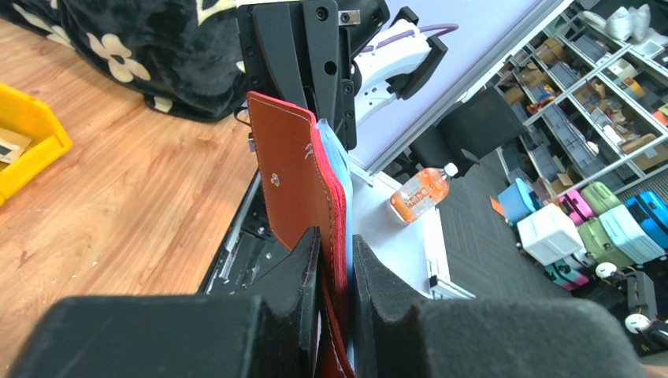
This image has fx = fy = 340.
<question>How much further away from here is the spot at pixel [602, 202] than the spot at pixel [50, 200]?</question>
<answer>around 3.10 metres</answer>
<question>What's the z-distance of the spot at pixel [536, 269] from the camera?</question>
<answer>around 3.57 metres</answer>
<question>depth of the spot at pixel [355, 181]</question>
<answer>around 0.94 metres</answer>
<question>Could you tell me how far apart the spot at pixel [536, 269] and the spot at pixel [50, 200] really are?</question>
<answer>around 4.06 metres</answer>
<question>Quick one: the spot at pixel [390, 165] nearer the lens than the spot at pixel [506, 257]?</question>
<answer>yes</answer>
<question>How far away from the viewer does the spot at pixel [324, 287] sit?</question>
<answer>around 0.12 metres</answer>
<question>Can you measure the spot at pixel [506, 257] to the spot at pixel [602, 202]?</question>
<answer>around 1.31 metres</answer>
